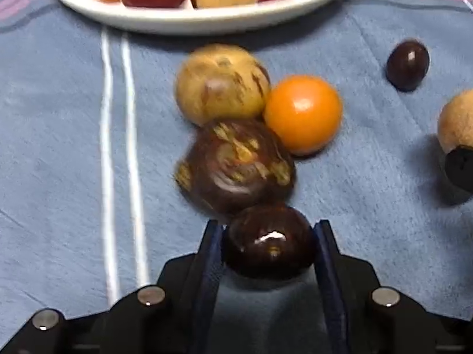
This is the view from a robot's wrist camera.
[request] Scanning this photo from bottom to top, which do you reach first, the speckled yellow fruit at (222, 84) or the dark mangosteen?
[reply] the dark mangosteen
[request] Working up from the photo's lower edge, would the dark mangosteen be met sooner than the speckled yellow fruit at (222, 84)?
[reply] yes
